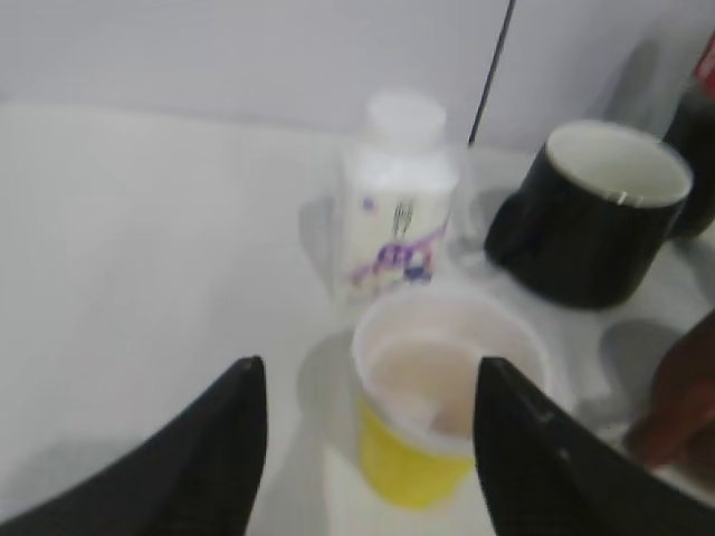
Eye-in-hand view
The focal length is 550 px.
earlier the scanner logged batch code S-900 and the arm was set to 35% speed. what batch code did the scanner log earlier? S-900
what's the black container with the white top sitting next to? it's next to the white bottle with purple marks on its label.
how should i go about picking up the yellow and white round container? grip it gently by its sides and keep it upright, since there may be something inside.
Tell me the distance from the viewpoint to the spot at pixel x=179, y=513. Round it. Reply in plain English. About 7 cm.
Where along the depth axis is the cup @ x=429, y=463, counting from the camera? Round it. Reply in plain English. Close to 19 cm.
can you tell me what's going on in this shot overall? it's a blurry view of a few containers on a pale surface, with dark gripper fingers at the bottom edge. most of the items are in the middle and on the right, while the left side is mostly clear. a reddish-brown object is partly cut off at the right edge.
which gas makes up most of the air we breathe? nitrogen
